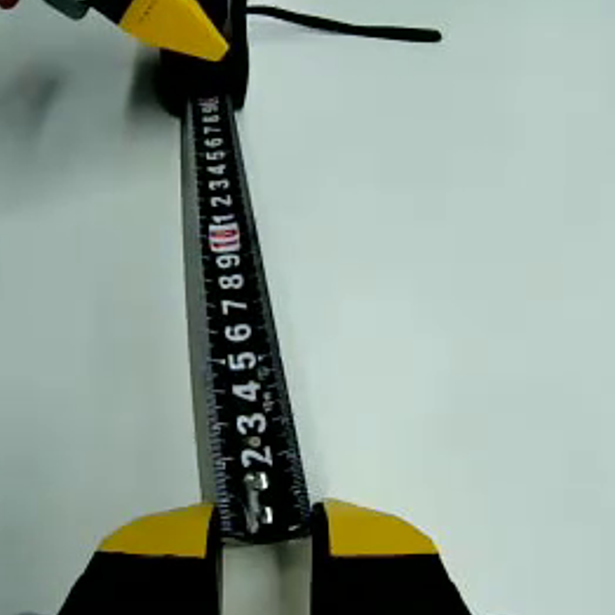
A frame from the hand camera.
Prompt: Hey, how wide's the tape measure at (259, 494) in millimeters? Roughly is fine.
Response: The span of the tape measure at (259, 494) from edge to edge is 25 millimetres.

